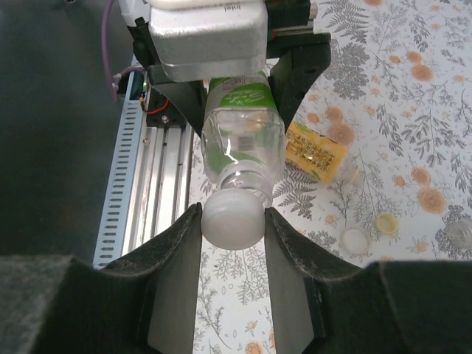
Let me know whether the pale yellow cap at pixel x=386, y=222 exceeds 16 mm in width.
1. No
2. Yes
2

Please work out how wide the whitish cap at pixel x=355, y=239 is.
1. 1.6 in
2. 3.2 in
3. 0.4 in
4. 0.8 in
1

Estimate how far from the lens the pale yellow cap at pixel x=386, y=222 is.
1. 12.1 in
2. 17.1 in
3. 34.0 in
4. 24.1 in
2

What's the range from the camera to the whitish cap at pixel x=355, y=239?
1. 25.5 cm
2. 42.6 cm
2

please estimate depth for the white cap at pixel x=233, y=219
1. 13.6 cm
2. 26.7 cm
1

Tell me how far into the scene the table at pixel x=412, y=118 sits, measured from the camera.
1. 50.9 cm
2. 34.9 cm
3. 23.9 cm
1

